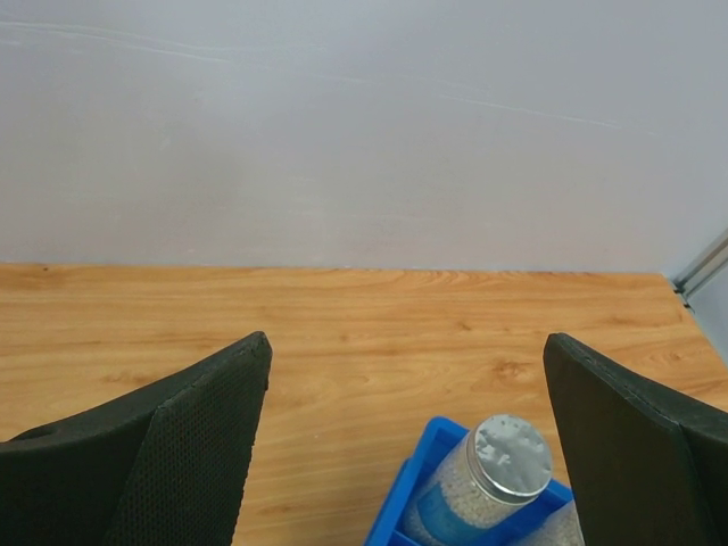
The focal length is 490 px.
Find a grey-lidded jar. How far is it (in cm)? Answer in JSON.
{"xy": [489, 478], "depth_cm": 30.4}
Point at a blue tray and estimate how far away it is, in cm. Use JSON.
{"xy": [441, 435], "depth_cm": 39.4}
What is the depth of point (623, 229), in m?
0.674
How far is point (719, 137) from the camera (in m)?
0.576
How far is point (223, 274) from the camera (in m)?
0.528
